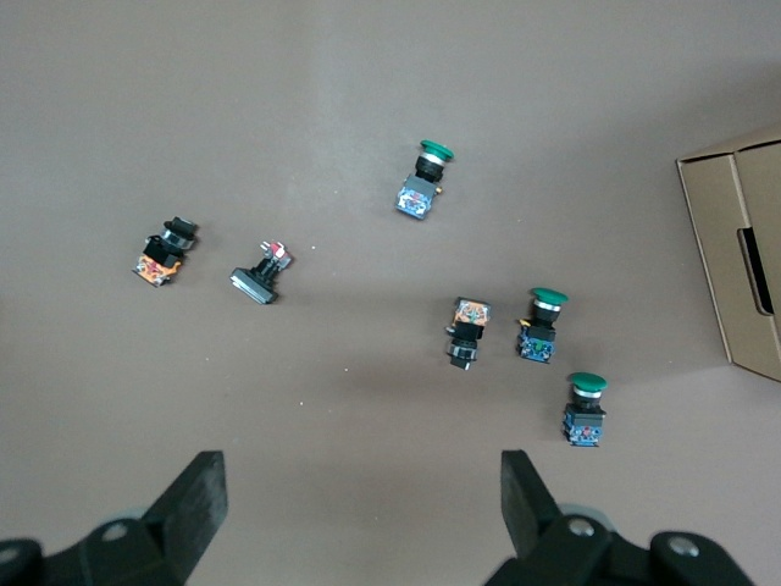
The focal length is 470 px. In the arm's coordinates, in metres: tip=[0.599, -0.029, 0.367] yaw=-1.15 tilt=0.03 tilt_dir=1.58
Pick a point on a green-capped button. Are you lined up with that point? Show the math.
Green-capped button: pixel (587, 381)
Spot straight below the gripper: (391, 313)
Error right in the picture ≈ 0.219 m
Error up in the picture ≈ -0.077 m
Picture right, in the arm's axes = (cos(yaw), sin(yaw)) = (cos(-1.15), sin(-1.15)) = (0.408, -0.913)
Picture up, in the arm's axes = (-sin(yaw), cos(yaw)) = (0.913, 0.408)
Move = error right * picture right + error up * picture up = 0.219 * (0.408, -0.913) + (-0.077) * (0.913, 0.408) = (0.019, -0.231) m
New position = tip + move = (0.599, -0.029) + (0.019, -0.231) = (0.618, -0.260) m
Length of the move = sqrt(0.019^2 + (-0.231)^2) = 0.232 m
Lined up (within 0.02 m)? 0.232 >= 0.02, so no
